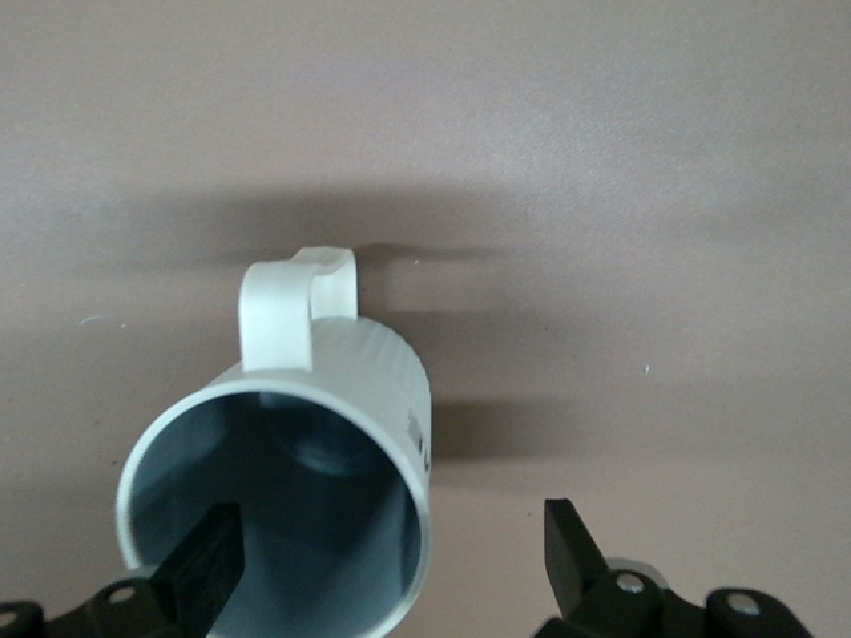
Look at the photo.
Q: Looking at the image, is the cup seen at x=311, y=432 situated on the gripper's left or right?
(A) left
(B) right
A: A
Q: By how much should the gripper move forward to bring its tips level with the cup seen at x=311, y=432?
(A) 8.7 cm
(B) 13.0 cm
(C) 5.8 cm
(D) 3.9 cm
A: C
